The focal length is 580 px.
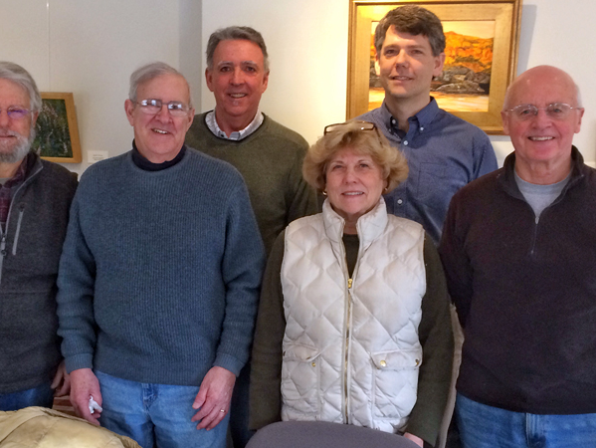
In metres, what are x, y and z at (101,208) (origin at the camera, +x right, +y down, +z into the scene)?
(-0.54, -0.04, 1.60)

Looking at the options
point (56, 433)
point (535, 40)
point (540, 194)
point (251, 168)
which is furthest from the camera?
point (535, 40)

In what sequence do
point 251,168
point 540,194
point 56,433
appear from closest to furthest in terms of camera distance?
1. point 56,433
2. point 540,194
3. point 251,168

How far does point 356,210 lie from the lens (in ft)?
5.18

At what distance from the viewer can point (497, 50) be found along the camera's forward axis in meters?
2.37

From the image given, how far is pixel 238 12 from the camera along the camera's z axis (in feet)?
8.22

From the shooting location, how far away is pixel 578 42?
2.33m

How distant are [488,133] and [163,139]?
1449 mm

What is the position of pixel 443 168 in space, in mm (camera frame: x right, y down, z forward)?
(487, -185, 1982)

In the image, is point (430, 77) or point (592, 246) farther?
point (430, 77)

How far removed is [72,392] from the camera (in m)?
1.61

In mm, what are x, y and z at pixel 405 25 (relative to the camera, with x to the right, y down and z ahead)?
(360, -666, 1982)

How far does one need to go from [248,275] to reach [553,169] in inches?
33.6

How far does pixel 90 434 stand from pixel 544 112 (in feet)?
4.42

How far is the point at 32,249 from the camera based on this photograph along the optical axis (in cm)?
161

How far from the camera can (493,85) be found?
2.40 m

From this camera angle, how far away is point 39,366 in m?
1.63

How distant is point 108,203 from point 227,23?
49.0 inches

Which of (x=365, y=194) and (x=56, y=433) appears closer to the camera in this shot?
(x=56, y=433)

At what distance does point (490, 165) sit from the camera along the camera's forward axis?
2061 millimetres

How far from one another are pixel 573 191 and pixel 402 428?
2.49 ft

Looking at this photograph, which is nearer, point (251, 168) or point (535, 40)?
point (251, 168)

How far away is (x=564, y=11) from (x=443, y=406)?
1.66m
